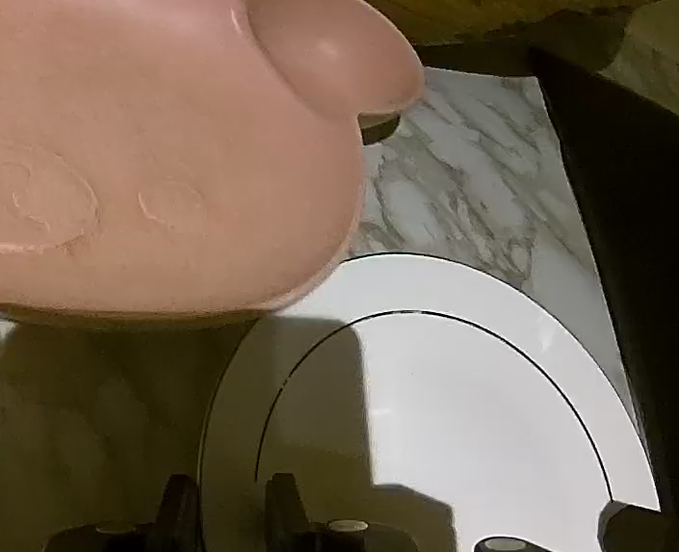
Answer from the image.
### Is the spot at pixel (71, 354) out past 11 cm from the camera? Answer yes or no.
Yes

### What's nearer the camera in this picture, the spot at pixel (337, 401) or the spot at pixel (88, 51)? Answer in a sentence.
The spot at pixel (337, 401) sits closer.

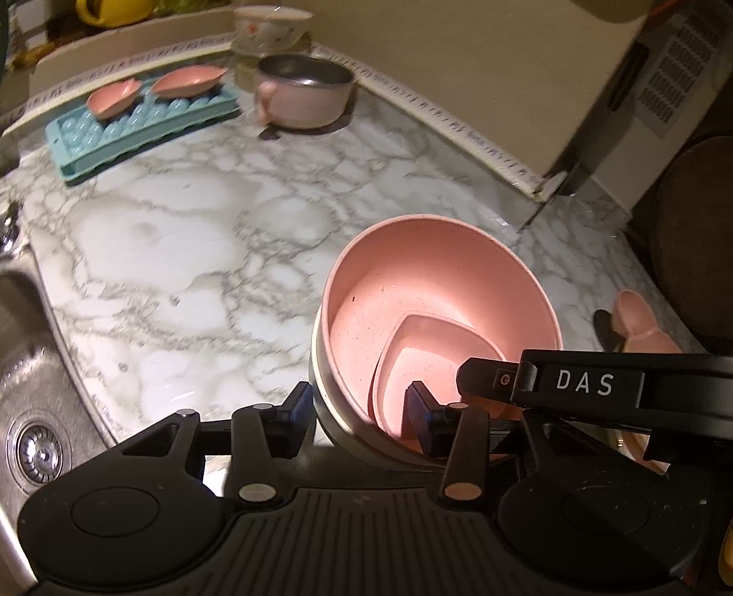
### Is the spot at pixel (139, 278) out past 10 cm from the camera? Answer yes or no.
Yes

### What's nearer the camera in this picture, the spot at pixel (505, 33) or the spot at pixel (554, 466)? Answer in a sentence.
The spot at pixel (554, 466) sits closer.

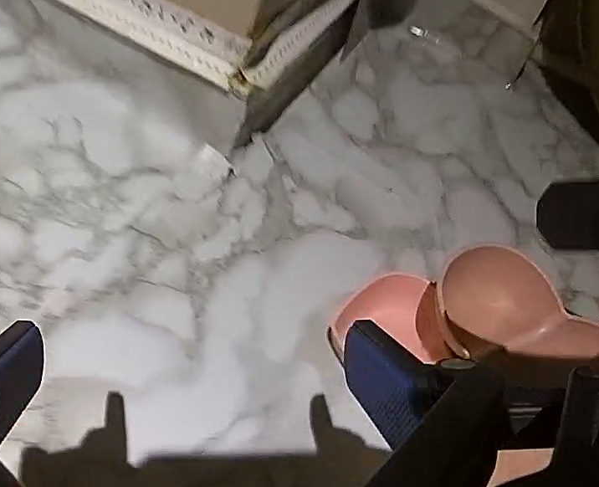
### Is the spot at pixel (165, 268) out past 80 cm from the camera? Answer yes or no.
No

